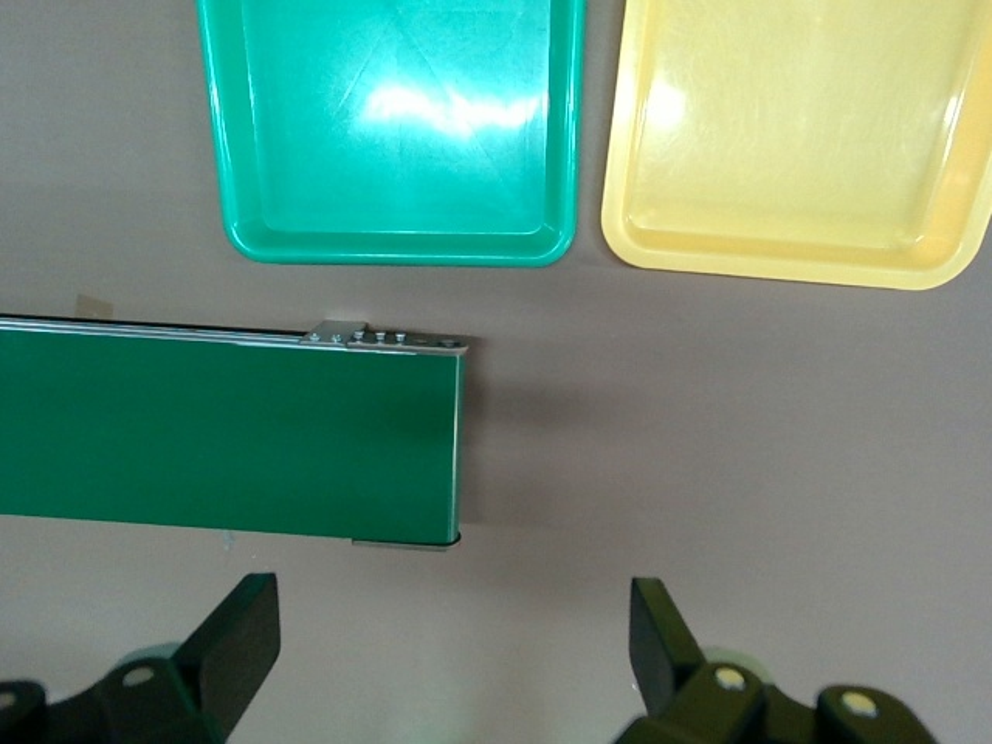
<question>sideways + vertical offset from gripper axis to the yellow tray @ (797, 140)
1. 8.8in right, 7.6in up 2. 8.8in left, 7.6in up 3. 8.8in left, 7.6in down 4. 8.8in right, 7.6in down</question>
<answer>1</answer>
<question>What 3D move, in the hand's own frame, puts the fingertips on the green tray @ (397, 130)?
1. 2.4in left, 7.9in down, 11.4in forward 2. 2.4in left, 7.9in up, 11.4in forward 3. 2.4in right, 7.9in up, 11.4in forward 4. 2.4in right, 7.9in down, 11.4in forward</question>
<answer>2</answer>
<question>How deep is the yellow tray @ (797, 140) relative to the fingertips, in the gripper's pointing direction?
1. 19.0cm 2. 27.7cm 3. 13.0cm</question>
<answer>2</answer>
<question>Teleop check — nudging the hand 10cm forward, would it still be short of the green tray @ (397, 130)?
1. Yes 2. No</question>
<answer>1</answer>
